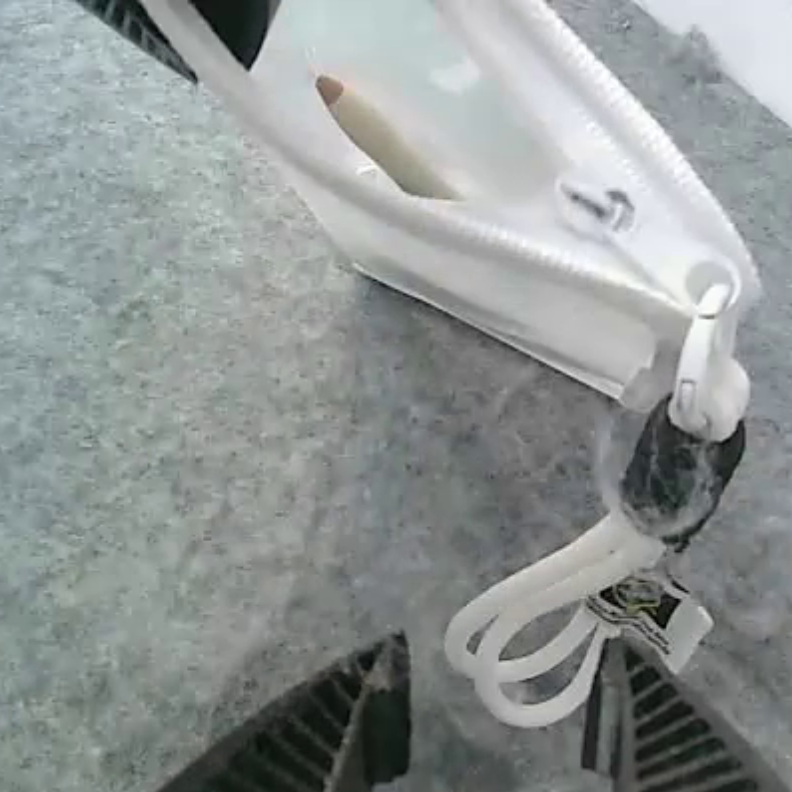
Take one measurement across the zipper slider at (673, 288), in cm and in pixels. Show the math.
Real size: about 4.0 cm
Opposite edges: (621, 190), (741, 416)
Apparent size = sqrt((741 - 621)^2 + (416 - 190)^2) = 256 px
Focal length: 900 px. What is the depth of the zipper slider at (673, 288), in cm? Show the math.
Depth = focal length * real size / apparent size = 900 * 4.0 / 256 = 14.1 cm
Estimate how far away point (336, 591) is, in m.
0.26
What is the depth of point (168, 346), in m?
0.30
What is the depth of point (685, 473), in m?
0.15
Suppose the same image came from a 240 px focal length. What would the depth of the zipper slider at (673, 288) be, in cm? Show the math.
Depth = focal length * real size / apparent size = 240 * 4.0 / 256 = 3.8 cm
